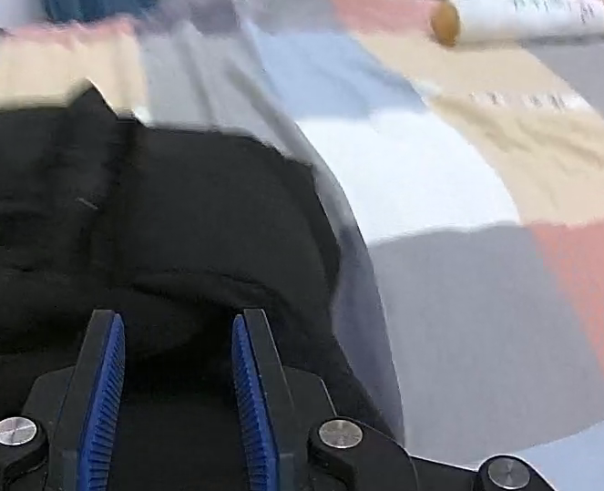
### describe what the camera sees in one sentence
An open gripper with blue ridged pads is over a piece of black fabric lying on a multicolored patchwork-patterned sheet, with a white cylindrical object at the far edge.

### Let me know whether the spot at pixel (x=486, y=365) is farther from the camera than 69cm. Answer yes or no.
no

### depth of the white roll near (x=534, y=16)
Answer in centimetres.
about 70.4cm

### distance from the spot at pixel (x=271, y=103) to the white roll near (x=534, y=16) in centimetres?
about 44.1cm

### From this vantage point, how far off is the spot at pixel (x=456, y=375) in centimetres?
about 31.6cm

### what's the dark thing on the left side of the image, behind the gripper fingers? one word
Cloth

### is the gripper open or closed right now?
It's open

